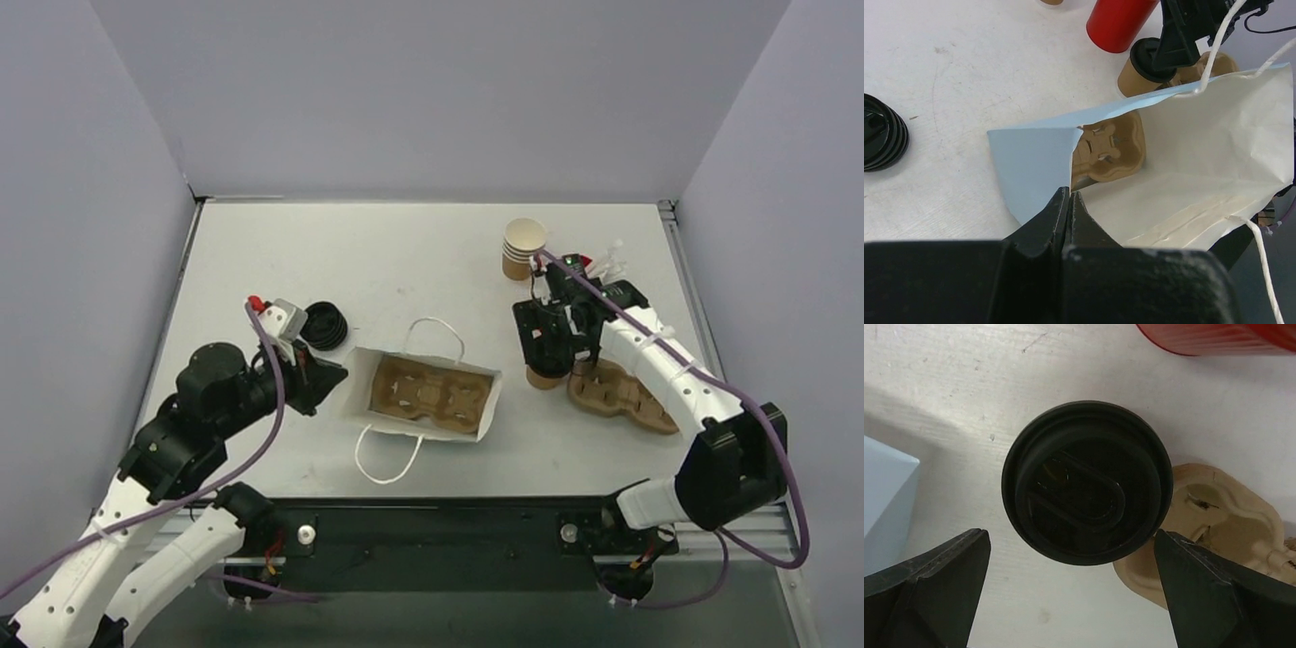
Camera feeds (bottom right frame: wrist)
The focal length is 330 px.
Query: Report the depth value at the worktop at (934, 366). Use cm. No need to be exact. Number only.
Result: 23
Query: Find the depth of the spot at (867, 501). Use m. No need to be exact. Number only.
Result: 0.26
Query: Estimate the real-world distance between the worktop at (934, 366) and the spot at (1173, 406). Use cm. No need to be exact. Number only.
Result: 18
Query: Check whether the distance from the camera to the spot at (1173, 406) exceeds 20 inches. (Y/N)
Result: N
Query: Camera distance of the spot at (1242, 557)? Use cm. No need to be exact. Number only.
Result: 24
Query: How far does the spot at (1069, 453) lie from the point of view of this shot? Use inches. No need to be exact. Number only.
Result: 6
